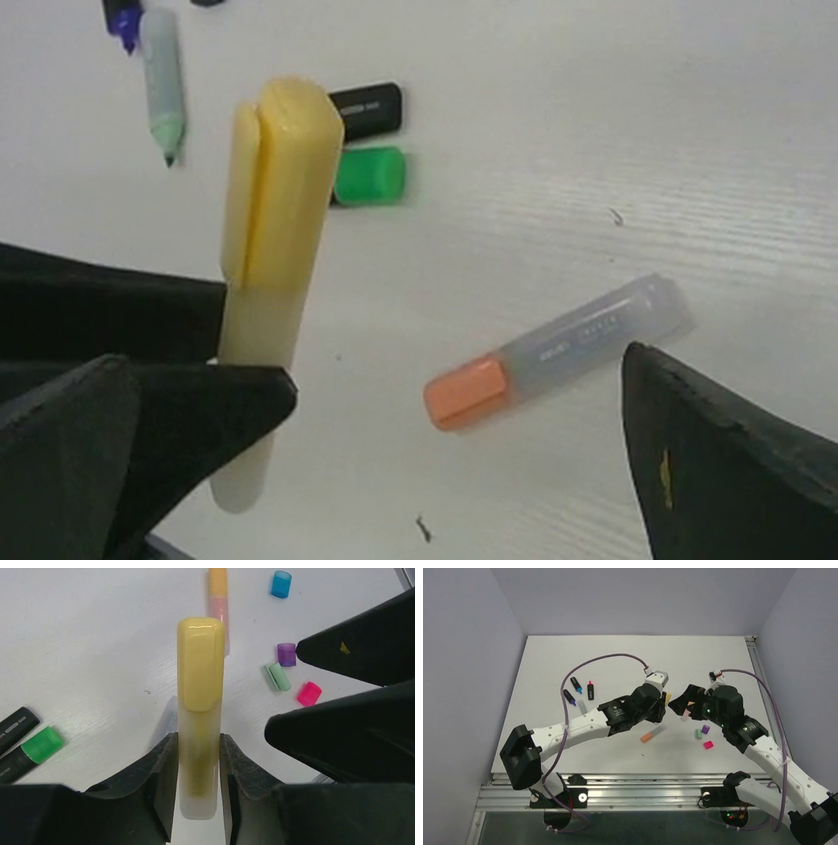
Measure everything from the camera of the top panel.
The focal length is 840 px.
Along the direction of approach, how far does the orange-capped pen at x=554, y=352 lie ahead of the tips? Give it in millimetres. 105 millimetres
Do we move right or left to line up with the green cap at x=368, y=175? left
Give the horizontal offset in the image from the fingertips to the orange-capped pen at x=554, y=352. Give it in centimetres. 6.5 centimetres to the right
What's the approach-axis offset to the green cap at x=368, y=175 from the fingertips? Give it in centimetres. 20.2 centimetres
